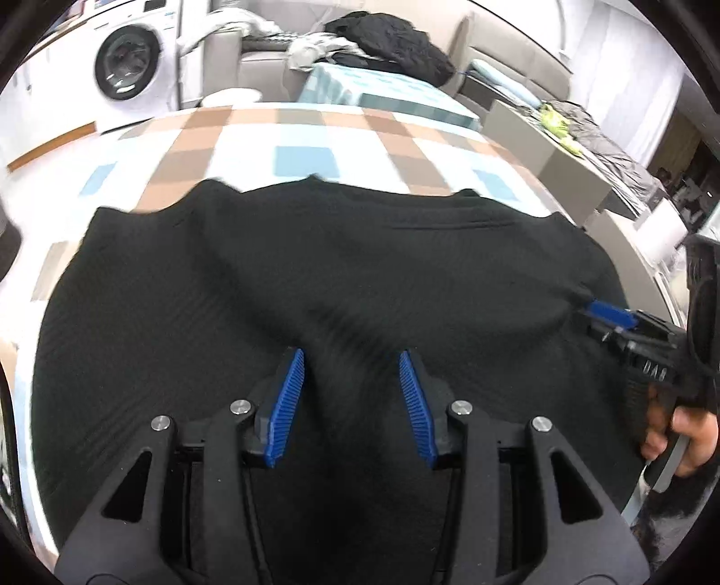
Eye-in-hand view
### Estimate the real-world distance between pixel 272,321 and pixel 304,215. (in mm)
88 mm

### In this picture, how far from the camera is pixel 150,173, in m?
0.231 m

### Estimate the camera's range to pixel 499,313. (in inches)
6.9 in

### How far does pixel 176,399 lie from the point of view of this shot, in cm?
11.0 cm

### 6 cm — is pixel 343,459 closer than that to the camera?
No

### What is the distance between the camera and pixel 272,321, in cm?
14.3 cm

